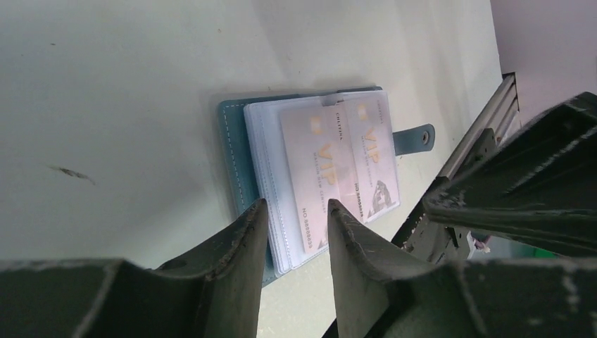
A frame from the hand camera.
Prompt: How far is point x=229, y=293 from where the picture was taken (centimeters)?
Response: 6.7 cm.

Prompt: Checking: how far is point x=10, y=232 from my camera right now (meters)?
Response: 0.103 m.

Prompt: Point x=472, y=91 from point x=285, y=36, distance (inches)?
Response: 13.6 in.

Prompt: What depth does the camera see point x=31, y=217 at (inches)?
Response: 4.2 in.

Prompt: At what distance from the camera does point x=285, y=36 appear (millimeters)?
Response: 188 mm.

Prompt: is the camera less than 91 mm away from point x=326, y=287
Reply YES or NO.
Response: NO.

